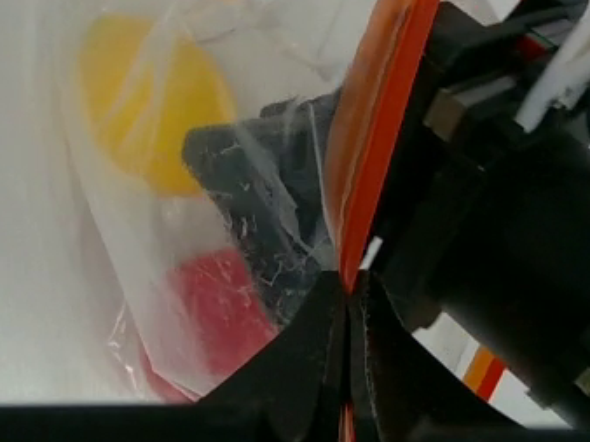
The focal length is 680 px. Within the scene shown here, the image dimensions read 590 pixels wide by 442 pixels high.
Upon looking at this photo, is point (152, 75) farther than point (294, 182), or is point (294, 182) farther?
point (152, 75)

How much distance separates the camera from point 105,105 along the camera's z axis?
33.1cm

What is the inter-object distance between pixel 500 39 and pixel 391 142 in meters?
0.04

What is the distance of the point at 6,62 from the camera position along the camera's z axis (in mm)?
314

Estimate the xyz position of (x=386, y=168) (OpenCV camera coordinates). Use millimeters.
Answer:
(19, -11, 138)

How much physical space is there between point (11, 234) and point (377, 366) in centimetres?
26.3

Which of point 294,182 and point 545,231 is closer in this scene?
point 545,231

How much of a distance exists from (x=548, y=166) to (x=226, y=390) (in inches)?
3.85

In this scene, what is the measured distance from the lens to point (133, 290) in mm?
331

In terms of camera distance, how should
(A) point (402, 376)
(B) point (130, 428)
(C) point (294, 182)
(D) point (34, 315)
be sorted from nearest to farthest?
1. (B) point (130, 428)
2. (A) point (402, 376)
3. (C) point (294, 182)
4. (D) point (34, 315)

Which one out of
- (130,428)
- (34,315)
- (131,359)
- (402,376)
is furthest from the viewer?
(131,359)

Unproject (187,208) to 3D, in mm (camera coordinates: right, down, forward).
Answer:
(-51, -6, 335)

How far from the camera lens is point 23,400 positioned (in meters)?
0.32

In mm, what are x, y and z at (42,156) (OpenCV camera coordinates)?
(-116, -30, 322)

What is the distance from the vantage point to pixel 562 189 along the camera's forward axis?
14.9 centimetres

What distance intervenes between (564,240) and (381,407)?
3.37 inches

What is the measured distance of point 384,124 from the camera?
138mm

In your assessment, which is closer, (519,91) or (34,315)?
(519,91)

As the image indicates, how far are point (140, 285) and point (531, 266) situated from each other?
0.731 ft

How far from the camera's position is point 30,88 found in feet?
1.05

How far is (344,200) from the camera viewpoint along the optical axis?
5.57 inches

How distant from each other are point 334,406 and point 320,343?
2.0cm

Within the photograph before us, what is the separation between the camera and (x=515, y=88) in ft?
0.47
